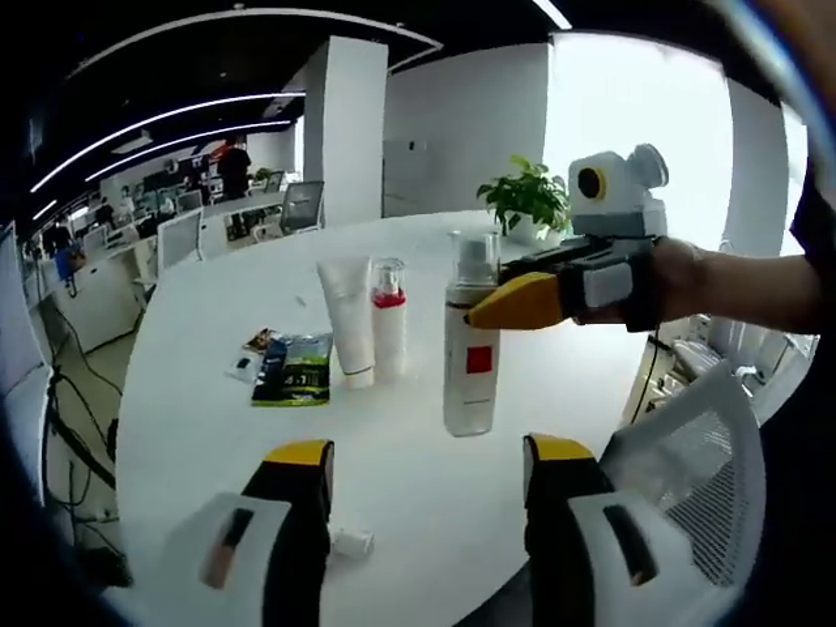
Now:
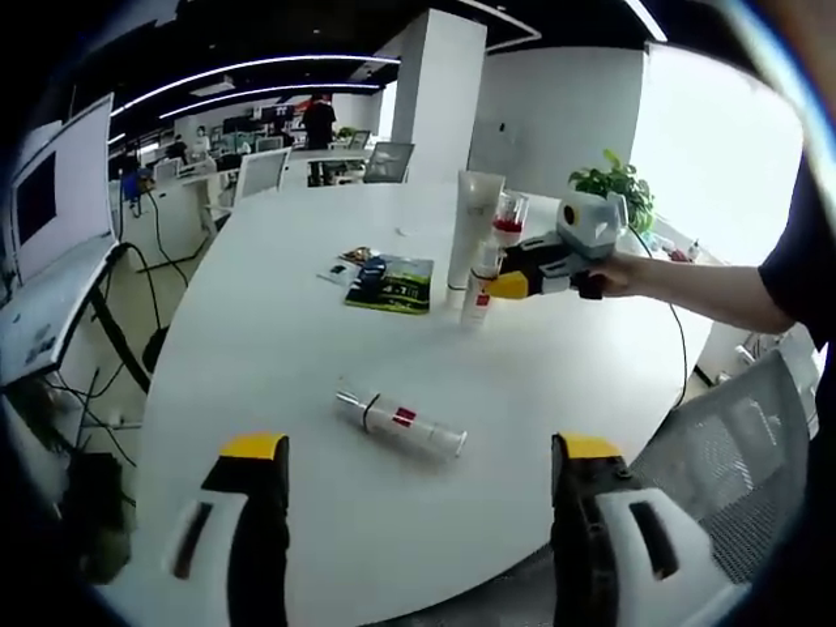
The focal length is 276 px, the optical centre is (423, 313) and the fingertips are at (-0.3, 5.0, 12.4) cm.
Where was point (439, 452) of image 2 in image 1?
[351, 551]
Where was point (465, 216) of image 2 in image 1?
[336, 306]
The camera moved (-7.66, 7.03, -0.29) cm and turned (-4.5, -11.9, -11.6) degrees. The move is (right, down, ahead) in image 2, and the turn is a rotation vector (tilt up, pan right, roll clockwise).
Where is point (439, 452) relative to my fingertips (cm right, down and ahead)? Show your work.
Same point in image 1: (351, 551)
Lens distortion: too large to triangulate
Estimated depth: about 20.0 cm
Right of the camera: about 1.3 cm
Down from the camera: about 11.1 cm
From the fingertips = (right, down, depth) - fingertips = (1.3, 11.1, 20.0) - (-0.3, 5.0, 12.4) = (1.6, 6.1, 7.6) cm
Between the fingers? no
